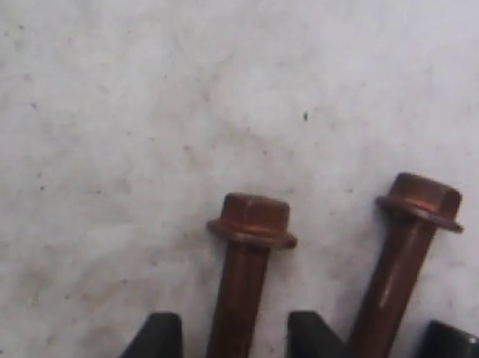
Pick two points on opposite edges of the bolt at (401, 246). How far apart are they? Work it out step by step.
True size ≈ 4.1 cm
Edges: (350, 335), (438, 183)
Apparent size = √((438 - 350)² + (335 - 183)²) = 176 px
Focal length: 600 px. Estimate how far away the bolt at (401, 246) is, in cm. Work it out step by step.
Depth = focal length · true size / apparent size = 600 · 4.1 / 176 = 14.0 cm
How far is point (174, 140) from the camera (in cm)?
13.7
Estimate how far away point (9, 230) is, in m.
0.13
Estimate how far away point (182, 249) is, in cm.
13.8
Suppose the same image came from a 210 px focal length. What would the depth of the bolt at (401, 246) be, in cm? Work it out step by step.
Depth = focal length · true size / apparent size = 210 · 4.1 / 176 = 4.9 cm
